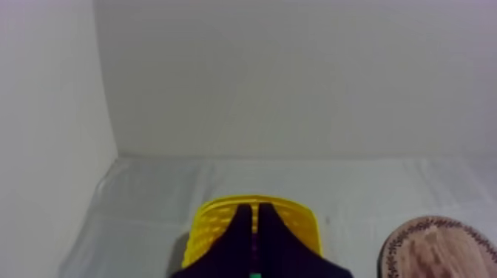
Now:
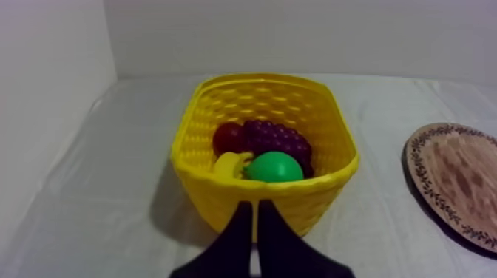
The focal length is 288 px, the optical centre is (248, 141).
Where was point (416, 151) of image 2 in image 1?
[391, 254]
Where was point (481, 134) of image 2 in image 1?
[459, 224]
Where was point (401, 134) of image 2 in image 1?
[381, 234]
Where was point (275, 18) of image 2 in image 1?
[270, 108]
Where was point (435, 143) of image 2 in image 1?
[412, 241]
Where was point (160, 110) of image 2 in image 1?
[161, 202]
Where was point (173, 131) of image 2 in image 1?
[174, 230]
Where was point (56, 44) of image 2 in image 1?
[60, 141]
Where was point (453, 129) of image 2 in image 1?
[433, 222]
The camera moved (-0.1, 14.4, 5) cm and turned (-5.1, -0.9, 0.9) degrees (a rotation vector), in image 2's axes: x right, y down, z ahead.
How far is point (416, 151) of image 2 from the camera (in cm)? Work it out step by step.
In image 1: (391, 254)
Lens distortion: too large to triangulate
Depth by eye: about 40.5 cm
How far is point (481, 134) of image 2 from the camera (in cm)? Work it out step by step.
In image 1: (459, 224)
Lens distortion: too large to triangulate
Depth by eye: about 43.8 cm
